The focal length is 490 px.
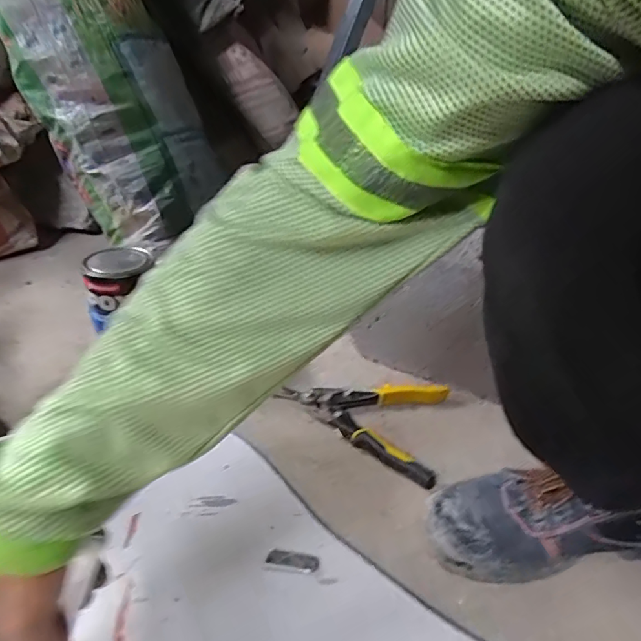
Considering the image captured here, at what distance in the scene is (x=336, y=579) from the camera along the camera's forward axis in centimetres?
45.7

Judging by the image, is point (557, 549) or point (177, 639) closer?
point (177, 639)

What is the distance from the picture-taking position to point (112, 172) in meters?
0.88

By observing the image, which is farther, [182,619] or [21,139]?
[21,139]

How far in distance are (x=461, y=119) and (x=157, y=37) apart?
2.916 ft

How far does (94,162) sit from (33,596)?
0.79 m

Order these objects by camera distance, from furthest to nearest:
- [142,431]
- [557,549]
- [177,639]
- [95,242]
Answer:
[95,242], [557,549], [177,639], [142,431]

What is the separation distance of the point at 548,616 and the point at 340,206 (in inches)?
16.81

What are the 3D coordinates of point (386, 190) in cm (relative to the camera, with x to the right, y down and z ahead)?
(3.7, -7.2, 27.3)

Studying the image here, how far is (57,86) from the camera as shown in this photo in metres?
0.86

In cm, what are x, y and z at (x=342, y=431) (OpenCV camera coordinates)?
(2.8, 13.9, 62.1)

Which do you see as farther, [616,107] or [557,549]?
[557,549]

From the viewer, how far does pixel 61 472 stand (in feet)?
0.85

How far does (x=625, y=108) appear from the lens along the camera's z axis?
0.745 ft

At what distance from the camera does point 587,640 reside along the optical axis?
0.44 m

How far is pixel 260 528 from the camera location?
19.51 inches

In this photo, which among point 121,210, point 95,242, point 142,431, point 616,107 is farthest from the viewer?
point 95,242

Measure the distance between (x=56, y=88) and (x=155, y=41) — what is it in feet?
0.65

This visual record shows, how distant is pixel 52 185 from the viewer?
105.5 cm

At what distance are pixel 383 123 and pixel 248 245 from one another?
0.323ft

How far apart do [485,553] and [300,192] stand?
0.38m

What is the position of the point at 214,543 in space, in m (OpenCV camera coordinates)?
(-0.103, 0.217, 0.481)

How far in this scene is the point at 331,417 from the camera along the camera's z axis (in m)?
0.63
